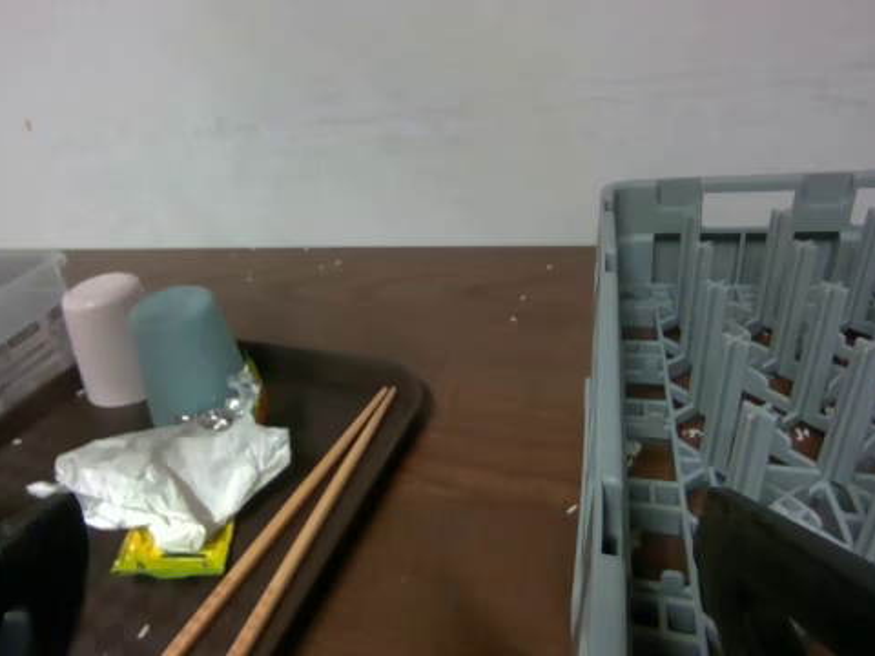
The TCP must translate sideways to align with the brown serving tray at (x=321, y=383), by 5.7 centimeters to the left.
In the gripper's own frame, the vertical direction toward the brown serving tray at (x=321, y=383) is down.
